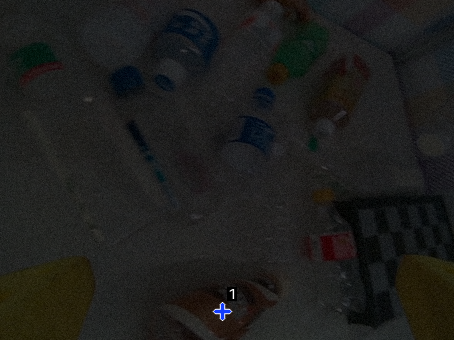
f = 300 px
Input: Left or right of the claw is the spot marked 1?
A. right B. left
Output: B
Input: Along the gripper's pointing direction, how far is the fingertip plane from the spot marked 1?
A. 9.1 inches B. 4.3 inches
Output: B
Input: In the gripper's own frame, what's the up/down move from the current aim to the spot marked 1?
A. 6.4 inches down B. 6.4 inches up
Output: A
